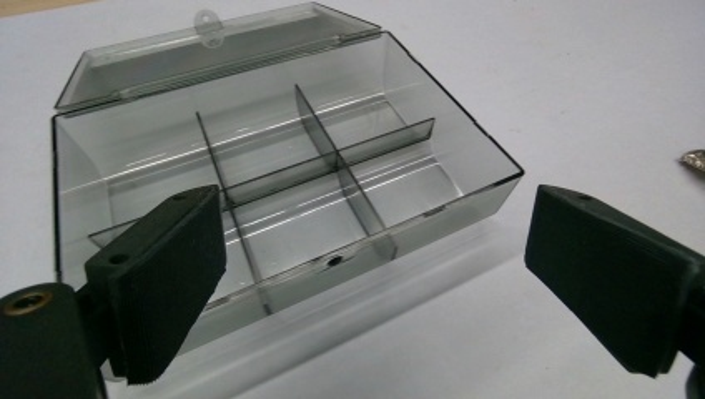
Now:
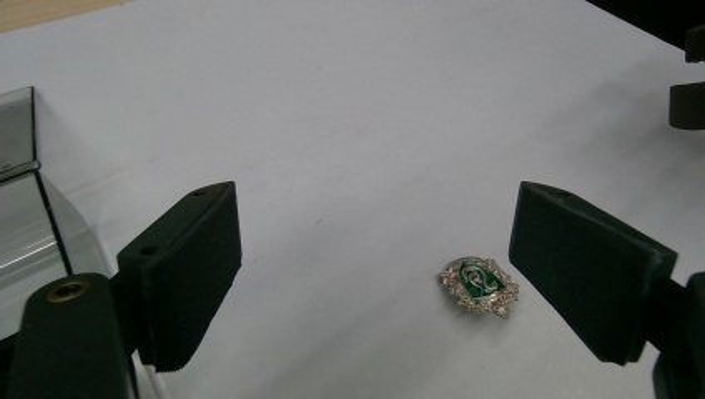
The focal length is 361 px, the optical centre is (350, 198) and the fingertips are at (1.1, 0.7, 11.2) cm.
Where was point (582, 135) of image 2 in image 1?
out of view
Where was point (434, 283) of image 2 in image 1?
[677, 164]
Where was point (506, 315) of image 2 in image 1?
out of view
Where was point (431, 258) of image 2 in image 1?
[669, 147]
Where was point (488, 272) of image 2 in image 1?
out of view
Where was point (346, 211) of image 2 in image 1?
[585, 107]
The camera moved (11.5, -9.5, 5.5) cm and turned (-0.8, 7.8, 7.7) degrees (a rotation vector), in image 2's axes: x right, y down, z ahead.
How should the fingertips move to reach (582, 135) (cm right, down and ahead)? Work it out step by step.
Same point in image 1: out of view, so can't triangulate
Depth: about 25.8 cm
Right of the camera: about 16.8 cm
Down from the camera: about -4.6 cm
Offset = (right, down, depth) - fingertips = (16.8, -4.6, 25.8) - (1.1, 0.7, 11.2) = (15.7, -5.3, 14.6) cm
Between the fingers? no
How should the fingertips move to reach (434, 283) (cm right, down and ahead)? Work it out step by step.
Same point in image 1: (677, 164)
Lens distortion: small
Corrected for the turn = (677, 164) rotated by (0.8, -7.8, -7.7) degrees = (591, 126)
Shift in x = 591 - 434 = 157 px
Pixels from centre = 591 - 350 = 241 px
Depth = (focal length * move right - pixels from centre * move ahead) / shift = (361 * 11.5 - 241 * 5.5) / 157 = (4151.5 - 1325.5) / 157 = 2826 / 157 = 18.0 cm
Right of the camera = (x - centre x) * depth / focal length = (434 - 350) * 18.0 / 361 = 4.2 cm
Down from the camera = (y - centre y) * depth / focal length = (283 - 198) * 18.0 / 361 = 4.2 cm
Offset = (right, down, depth) - fingertips = (4.2, 4.2, 18.0) - (1.1, 0.7, 11.2) = (3.1, 3.5, 6.8) cm
Between the fingers? no
